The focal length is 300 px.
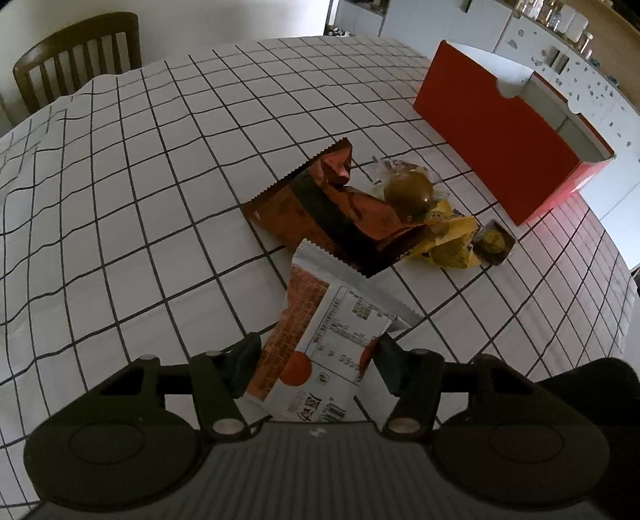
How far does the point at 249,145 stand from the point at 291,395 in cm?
21.7

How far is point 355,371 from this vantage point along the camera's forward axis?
0.431 feet

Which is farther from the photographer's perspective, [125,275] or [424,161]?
[424,161]

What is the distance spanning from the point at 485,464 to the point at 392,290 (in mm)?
167

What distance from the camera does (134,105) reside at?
26.7cm

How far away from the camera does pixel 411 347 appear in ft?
0.620

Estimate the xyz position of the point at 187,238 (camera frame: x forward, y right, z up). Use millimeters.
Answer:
(200, -93, 20)

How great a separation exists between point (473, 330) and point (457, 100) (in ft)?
0.823

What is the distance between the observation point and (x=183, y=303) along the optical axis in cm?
17.8

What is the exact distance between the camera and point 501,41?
121.5 cm

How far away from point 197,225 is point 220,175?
5.3 cm

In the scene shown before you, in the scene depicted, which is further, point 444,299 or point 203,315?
point 444,299

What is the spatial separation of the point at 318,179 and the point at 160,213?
0.416 ft

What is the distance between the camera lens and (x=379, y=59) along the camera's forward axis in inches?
16.23

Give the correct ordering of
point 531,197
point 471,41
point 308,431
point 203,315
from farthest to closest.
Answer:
point 471,41 > point 531,197 > point 203,315 > point 308,431

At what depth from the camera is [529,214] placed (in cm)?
24.8

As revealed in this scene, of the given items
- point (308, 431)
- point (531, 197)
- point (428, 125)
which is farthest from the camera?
point (428, 125)

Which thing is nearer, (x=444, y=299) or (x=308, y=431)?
(x=308, y=431)

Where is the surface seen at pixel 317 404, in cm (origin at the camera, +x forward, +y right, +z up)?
(13.0, 0.0, -6.5)

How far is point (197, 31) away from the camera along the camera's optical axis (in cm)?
74.3

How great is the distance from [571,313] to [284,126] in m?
0.359

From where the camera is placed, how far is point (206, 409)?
6.5cm

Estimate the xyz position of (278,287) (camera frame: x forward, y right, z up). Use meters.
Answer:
(0.195, -0.025, -0.013)
